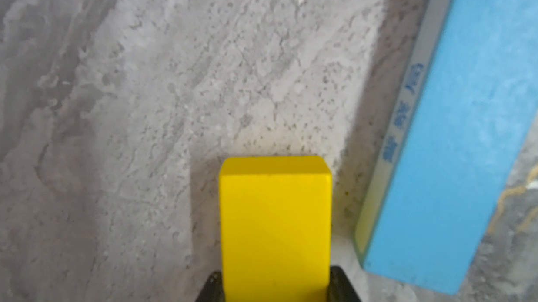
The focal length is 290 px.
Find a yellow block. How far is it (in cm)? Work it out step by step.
Location: (258, 281)
Endpoints: (222, 263), (329, 263)
Size in the image = 329 - 222 = 107 px
Physical size ~ 2.9 cm
Distance = focal length * physical size / size in the image = 290 * 2.9 / 107 = 7.9 cm
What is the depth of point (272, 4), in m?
0.08
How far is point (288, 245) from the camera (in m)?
0.08
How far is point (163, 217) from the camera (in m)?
0.10
